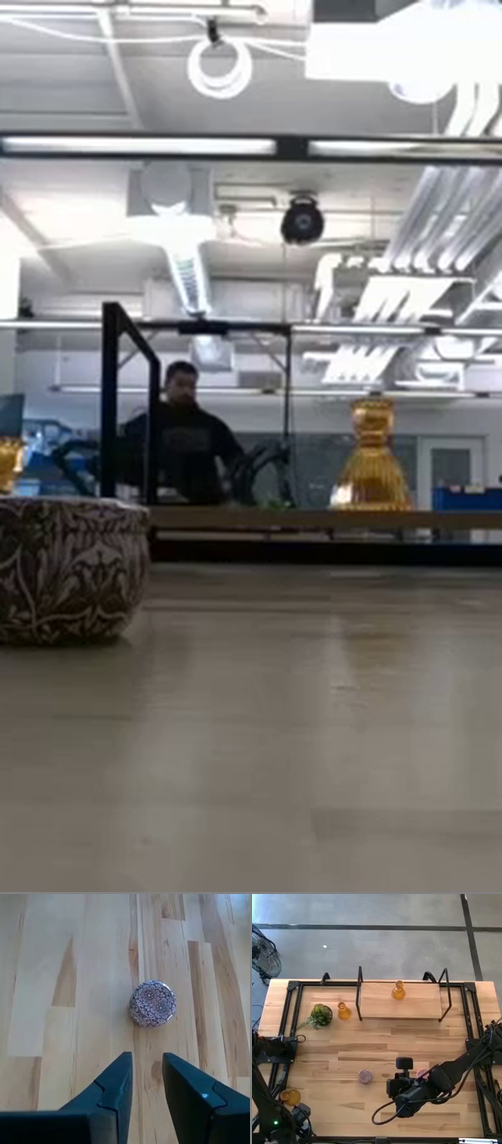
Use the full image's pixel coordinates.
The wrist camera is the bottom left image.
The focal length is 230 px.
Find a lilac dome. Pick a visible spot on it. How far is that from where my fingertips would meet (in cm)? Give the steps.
Where the fingertips would meet: at (152, 1060), depth ≈ 10.9 cm
Lilac dome: at (152, 1003), depth ≈ 30.6 cm
Ahead = object depth - fingertip depth = 30.6 - 10.9 = 19.7 cm
Right of the fingertips ≈ 1.9 cm
Down from the fingertips ≈ -4.3 cm
Total distance = √(ahead² + right² + down²) = √(19.7² + 1.9² + (-4.3)²) = 20.3 cm
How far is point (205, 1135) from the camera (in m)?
0.062
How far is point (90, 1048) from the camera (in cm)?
31.3
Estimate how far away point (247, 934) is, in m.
0.426
